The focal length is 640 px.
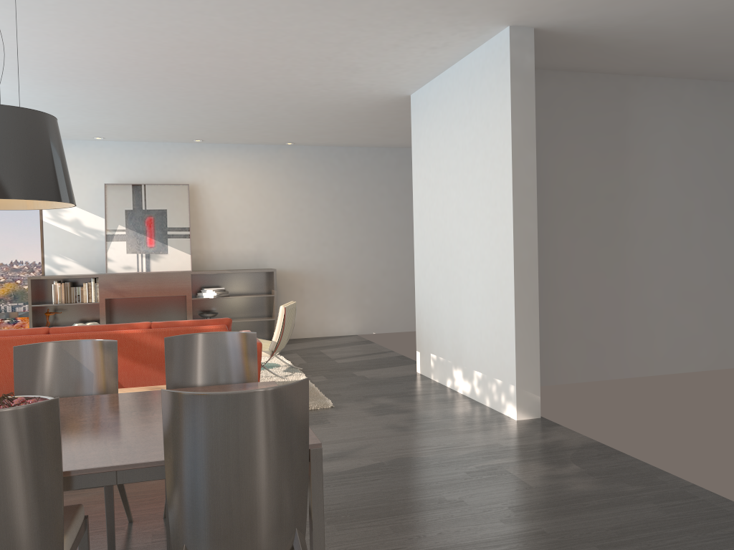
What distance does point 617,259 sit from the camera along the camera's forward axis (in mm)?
6577

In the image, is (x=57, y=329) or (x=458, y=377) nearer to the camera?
(x=57, y=329)

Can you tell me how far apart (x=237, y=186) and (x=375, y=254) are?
253cm

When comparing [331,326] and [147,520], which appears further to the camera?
[331,326]

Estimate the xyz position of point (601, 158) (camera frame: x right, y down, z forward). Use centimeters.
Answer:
(239, -113, 650)

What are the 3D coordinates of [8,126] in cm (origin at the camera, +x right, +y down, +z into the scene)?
(-129, -52, 230)

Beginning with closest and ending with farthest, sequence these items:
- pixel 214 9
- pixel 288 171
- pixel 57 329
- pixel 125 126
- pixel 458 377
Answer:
pixel 214 9
pixel 57 329
pixel 458 377
pixel 125 126
pixel 288 171

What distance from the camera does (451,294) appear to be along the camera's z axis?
6.27 m

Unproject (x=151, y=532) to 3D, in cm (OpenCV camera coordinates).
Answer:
(-108, 132, 319)

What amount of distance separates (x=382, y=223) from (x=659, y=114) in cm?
503

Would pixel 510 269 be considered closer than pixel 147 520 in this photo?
No

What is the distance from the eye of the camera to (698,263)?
687 cm

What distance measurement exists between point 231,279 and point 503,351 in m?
5.70

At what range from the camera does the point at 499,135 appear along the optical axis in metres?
5.24

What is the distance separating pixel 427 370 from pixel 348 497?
11.3 feet

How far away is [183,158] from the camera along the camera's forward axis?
32.3ft

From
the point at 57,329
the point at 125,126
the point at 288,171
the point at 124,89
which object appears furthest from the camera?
the point at 288,171

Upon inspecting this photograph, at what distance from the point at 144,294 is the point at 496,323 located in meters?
5.64

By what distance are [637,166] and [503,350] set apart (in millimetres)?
2776

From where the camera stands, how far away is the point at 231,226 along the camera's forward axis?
10062 millimetres

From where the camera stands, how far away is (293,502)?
6.91 ft

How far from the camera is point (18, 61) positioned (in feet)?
18.5

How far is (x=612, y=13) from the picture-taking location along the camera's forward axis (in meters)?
4.81
